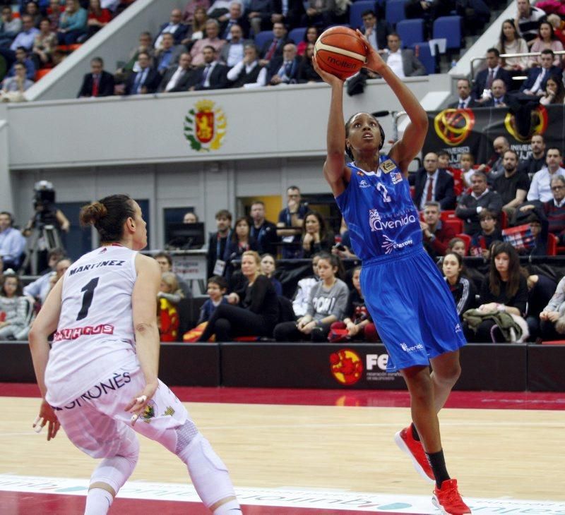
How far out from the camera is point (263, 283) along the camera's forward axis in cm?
1110

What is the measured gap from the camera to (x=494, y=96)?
14.3m

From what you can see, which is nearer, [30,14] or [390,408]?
[390,408]

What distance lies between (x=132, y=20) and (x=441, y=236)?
35.6 feet

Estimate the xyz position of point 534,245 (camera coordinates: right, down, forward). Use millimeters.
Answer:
(2688, -124, 11266)

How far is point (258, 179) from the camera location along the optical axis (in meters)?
18.4

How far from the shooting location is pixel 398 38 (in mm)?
16109

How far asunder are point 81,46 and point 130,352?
17.3 m

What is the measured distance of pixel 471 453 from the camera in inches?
260

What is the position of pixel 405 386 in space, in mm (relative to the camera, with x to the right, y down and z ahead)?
(1191, 1252, 10195)

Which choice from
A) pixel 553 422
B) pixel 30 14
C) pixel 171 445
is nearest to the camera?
pixel 171 445

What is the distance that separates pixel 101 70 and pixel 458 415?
41.1ft

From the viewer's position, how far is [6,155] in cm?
1942

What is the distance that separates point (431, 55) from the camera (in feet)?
55.0

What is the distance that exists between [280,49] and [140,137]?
2997 millimetres

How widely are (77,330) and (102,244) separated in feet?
1.40

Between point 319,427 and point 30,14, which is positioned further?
point 30,14

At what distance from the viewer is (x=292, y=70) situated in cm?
1719

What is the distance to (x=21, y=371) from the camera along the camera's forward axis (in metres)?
12.2

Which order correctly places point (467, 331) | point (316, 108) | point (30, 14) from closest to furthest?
point (467, 331) < point (316, 108) < point (30, 14)

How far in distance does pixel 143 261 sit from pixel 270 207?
14445 millimetres

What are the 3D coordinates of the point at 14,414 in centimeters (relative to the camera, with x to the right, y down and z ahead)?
(-234, 137, 923)
